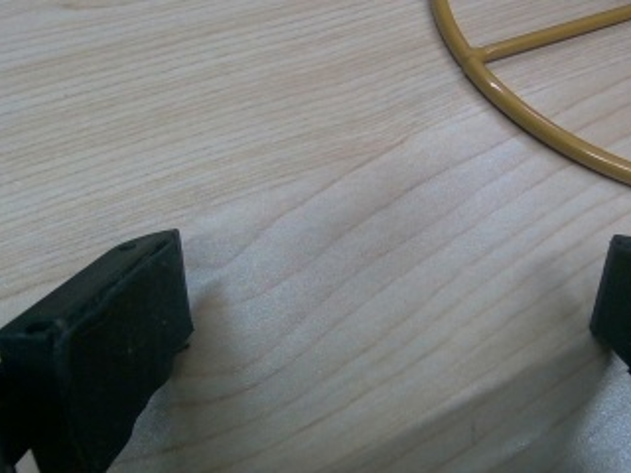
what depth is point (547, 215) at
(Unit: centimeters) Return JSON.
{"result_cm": 10.7}
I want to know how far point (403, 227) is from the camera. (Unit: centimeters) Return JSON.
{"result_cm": 10.8}
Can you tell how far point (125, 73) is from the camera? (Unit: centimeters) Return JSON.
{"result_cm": 13.6}
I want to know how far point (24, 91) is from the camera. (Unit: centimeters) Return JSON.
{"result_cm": 13.5}
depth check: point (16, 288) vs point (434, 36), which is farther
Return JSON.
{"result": "point (434, 36)"}
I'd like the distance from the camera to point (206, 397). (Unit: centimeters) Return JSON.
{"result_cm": 9.5}
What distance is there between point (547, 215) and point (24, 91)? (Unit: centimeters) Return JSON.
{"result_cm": 15.5}
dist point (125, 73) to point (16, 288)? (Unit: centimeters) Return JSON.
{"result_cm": 6.9}
